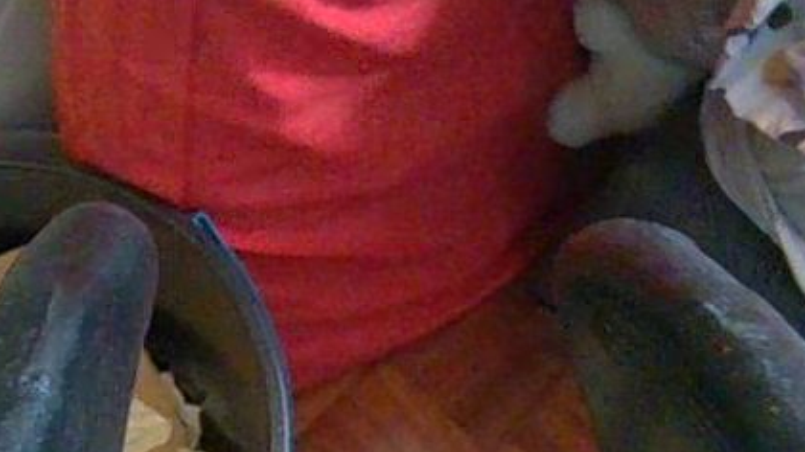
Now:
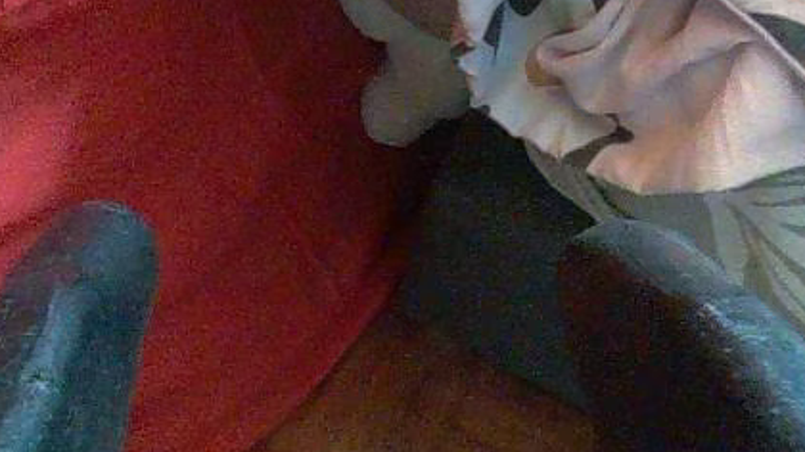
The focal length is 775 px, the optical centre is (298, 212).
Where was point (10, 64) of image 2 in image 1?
out of view
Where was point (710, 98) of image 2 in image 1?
out of view
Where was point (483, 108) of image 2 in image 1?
[720, 90]
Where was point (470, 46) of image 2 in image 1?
[745, 29]
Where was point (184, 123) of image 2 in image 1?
[500, 35]
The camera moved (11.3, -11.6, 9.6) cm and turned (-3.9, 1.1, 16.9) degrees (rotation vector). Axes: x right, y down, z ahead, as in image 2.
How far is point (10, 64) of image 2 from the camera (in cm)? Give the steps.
Match in image 1: out of view, so can't triangulate
Depth ≈ 22.6 cm
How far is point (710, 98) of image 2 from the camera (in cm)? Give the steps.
Match in image 1: out of view, so can't triangulate
Depth ≈ 24.4 cm
